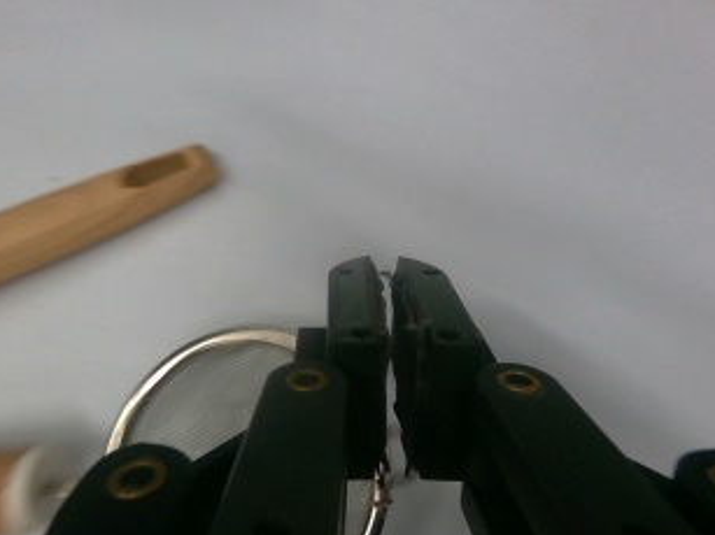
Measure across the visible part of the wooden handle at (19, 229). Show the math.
Actual span ≈ 2.0 cm
Edges: (11, 209), (34, 268)
Span in the image = √((34 - 11)² + (268 - 209)²) = 63 px
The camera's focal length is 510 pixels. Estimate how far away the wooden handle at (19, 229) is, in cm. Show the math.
Depth = focal length · actual span / span in the image = 510 · 2.0 / 63 = 16.2 cm
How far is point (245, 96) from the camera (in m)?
0.20
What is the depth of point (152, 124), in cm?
19.3
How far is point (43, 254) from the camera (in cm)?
16.3
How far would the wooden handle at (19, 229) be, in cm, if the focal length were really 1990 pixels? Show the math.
Depth = focal length · actual span / span in the image = 1990 · 2.0 / 63 = 63.2 cm
